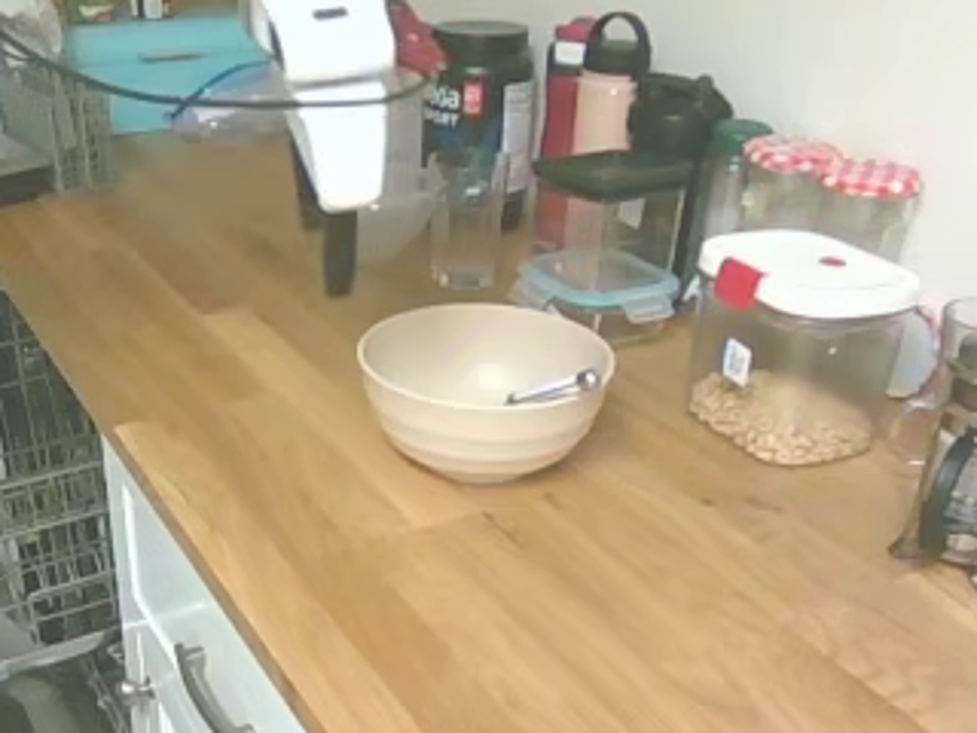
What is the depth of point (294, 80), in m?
0.67
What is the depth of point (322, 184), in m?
0.70
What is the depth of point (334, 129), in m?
0.68
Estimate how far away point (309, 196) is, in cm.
86.2
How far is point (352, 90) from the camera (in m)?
0.68
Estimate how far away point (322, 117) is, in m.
0.68
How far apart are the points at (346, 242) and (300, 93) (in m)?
0.13
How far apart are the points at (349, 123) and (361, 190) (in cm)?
4.2
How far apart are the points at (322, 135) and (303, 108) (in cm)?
1.9
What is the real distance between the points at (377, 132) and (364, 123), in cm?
0.9
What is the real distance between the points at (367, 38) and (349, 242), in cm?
15.0
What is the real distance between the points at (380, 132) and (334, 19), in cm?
6.8
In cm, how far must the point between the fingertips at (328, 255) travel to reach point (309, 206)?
4.4
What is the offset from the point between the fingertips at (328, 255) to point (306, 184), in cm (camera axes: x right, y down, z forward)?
-1.6, -5.2, 0.3
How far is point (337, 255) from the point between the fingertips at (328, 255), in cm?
6.4
